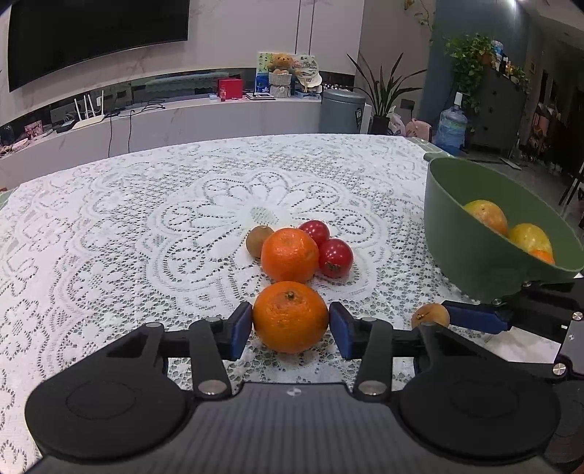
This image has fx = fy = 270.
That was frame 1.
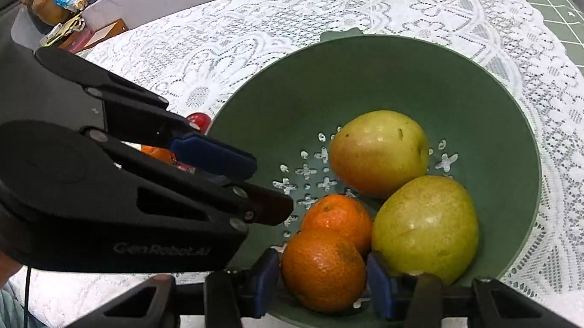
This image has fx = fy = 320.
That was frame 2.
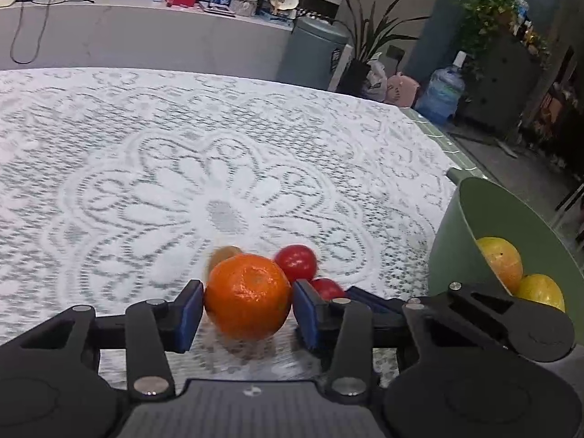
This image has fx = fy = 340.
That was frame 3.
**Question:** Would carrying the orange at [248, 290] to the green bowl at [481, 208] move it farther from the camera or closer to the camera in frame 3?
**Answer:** farther

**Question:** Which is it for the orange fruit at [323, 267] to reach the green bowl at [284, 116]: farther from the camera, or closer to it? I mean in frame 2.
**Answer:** farther

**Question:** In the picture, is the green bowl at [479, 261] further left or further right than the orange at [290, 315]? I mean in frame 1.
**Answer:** right

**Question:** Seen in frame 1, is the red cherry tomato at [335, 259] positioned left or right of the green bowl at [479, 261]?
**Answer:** left

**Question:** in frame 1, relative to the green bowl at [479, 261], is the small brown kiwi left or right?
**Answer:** left

